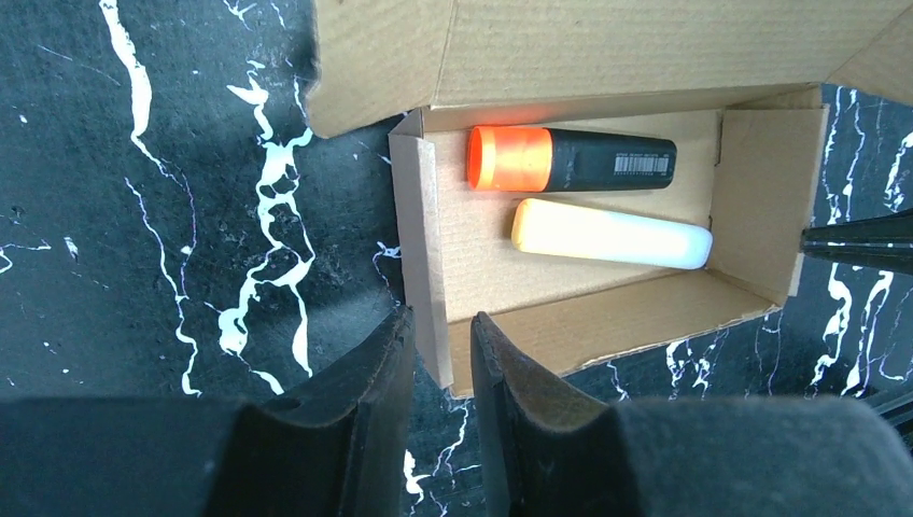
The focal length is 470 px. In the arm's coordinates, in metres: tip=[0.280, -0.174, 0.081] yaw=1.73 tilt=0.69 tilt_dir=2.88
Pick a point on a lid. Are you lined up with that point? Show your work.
Lid: at (410, 53)
Spot straight below the gripper: (425, 300)
Error right in the image: about -0.012 m
Error up in the image: about 0.076 m
Image right, in the arm's axes = (cos(yaw), sin(yaw)) = (cos(1.73), sin(1.73)) = (-0.159, 0.987)
Image up, in the arm's axes = (-sin(yaw), cos(yaw)) = (-0.987, -0.159)
Move = error right * image right + error up * image up = -0.012 * (-0.159, 0.987) + 0.076 * (-0.987, -0.159) = (-0.073, -0.024) m
New position = tip + move = (0.280, -0.174) + (-0.073, -0.024) = (0.207, -0.198) m
Distance to move = sqrt((-0.073)^2 + (-0.024)^2) = 0.077 m
Lined up (within 0.02 m)? 0.077 >= 0.02, so no
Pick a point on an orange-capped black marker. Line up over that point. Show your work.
Orange-capped black marker: at (524, 158)
Spot straight below the gripper: (425, 300)
Error right in the image: about 0.051 m
Error up in the image: about 0.047 m
Image right, in the arm's axes = (cos(yaw), sin(yaw)) = (cos(1.73), sin(1.73)) = (-0.159, 0.987)
Image up, in the arm's axes = (-sin(yaw), cos(yaw)) = (-0.987, -0.159)
Move = error right * image right + error up * image up = 0.051 * (-0.159, 0.987) + 0.047 * (-0.987, -0.159) = (-0.054, 0.043) m
New position = tip + move = (0.280, -0.174) + (-0.054, 0.043) = (0.226, -0.131) m
Distance to move = sqrt((-0.054)^2 + 0.043^2) = 0.069 m
Already lined up (within 0.02 m)? 0.069 >= 0.02, so no
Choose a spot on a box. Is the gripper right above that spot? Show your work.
Box: at (699, 72)
Spot straight below the gripper: (425, 300)
Error right in the image: about 0.097 m
Error up in the image: about 0.079 m
Image right, in the arm's axes = (cos(yaw), sin(yaw)) = (cos(1.73), sin(1.73)) = (-0.159, 0.987)
Image up, in the arm's axes = (-sin(yaw), cos(yaw)) = (-0.987, -0.159)
Move = error right * image right + error up * image up = 0.097 * (-0.159, 0.987) + 0.079 * (-0.987, -0.159) = (-0.093, 0.083) m
New position = tip + move = (0.280, -0.174) + (-0.093, 0.083) = (0.187, -0.091) m
Distance to move = sqrt((-0.093)^2 + 0.083^2) = 0.125 m
Lined up (within 0.02 m)? 0.125 >= 0.02, so no
